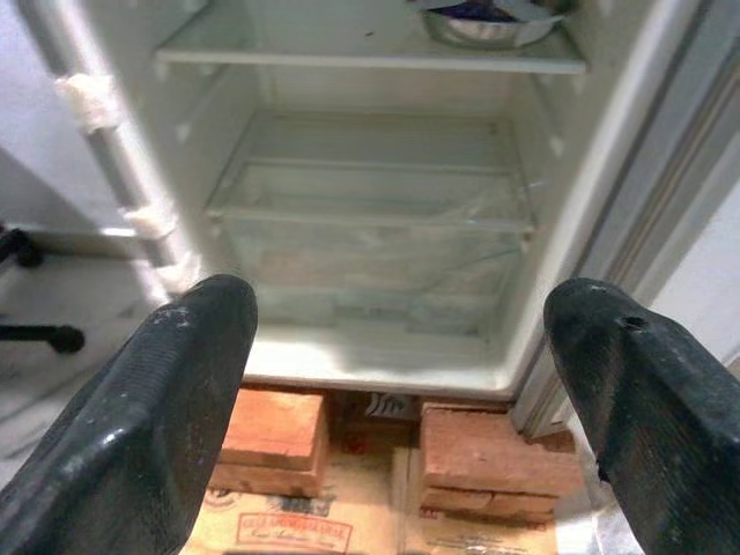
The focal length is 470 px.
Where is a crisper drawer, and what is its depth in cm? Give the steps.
Position in the image: (435, 280)
Opposite edges: (242, 270), (501, 283)
Apparent size = sqrt((501 - 242)**2 + (283 - 270)**2) = 259 px
Real size ~ 34.5 cm
Distance = focal length * real size / apparent size = 470 * 34.5 / 259 = 62.6 cm
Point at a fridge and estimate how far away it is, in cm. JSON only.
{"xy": [237, 156], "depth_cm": 61.4}
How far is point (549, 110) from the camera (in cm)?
47.8
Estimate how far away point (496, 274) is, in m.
0.597
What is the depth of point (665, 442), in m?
0.063
